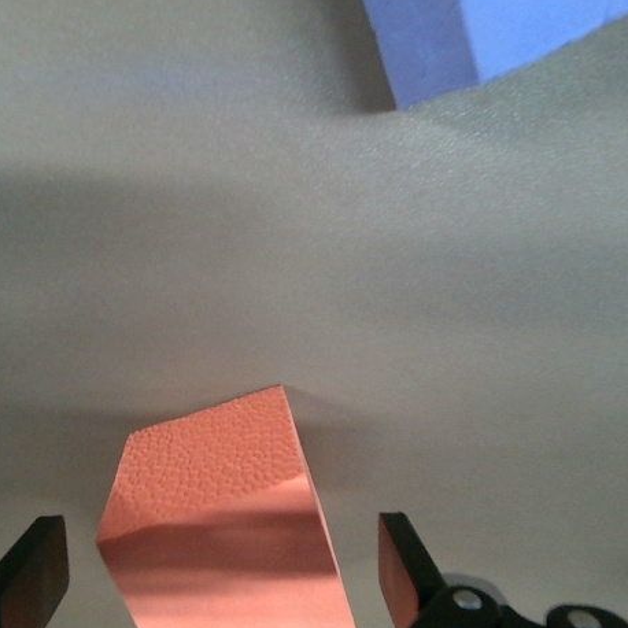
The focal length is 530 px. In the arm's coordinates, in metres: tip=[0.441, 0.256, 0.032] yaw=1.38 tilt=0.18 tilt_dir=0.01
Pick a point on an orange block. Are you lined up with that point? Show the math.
Orange block: pixel (220, 529)
Going straight down, the gripper lands at: (223, 520)
Offset right in the image ≈ 0.000 m
Offset up in the image ≈ 0.015 m
Image right, in the arm's axes = (cos(yaw), sin(yaw)) = (cos(1.38), sin(1.38)) = (0.190, 0.982)
Image up, in the arm's axes = (-sin(yaw), cos(yaw)) = (-0.982, 0.190)
Move = offset right × image right + offset up × image up = 0.000 × (0.190, 0.982) + 0.015 × (-0.982, 0.190) = (-0.015, 0.003) m
New position = tip + move = (0.441, 0.256) + (-0.015, 0.003) = (0.426, 0.259) m
Length of the move = √((-0.015)² + 0.003²) = 0.015 m
Lined up (within 0.02 m)? 0.015 < 0.02, so yes
